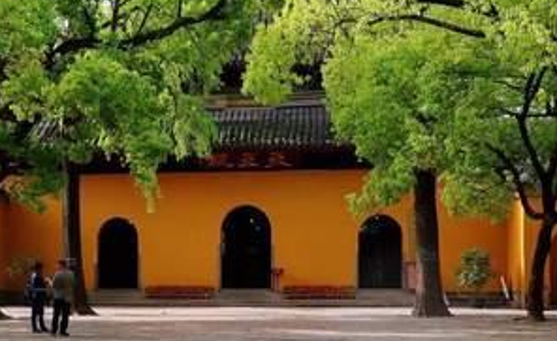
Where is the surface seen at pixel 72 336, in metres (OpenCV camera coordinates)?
(-3.71, 2.98, 14.96)

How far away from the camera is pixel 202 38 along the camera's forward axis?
61.6 ft

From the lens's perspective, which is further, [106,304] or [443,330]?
[106,304]

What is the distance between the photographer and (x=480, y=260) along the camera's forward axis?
2547 centimetres

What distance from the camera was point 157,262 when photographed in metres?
28.3

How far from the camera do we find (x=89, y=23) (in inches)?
704

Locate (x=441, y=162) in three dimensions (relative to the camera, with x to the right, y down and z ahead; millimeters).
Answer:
(3404, -134, 18292)

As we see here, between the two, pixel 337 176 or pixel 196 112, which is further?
pixel 337 176

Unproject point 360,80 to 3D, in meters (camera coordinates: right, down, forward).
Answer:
(1.64, -1.81, 17.70)

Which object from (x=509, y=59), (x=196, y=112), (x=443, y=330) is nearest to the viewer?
(x=509, y=59)

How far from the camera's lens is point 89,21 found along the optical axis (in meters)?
17.9

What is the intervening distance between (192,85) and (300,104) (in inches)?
249

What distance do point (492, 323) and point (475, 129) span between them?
4870 millimetres

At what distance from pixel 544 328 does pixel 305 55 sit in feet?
24.6

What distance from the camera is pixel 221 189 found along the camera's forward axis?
28595mm

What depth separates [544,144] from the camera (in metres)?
18.5

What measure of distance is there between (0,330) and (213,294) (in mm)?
12180

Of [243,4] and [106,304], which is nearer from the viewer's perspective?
[243,4]

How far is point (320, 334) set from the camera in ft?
52.2

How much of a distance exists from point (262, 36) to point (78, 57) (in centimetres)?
390

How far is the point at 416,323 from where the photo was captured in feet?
63.0

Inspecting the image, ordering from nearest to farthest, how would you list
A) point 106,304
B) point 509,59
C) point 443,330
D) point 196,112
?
point 509,59, point 443,330, point 196,112, point 106,304

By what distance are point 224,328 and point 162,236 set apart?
38.3ft
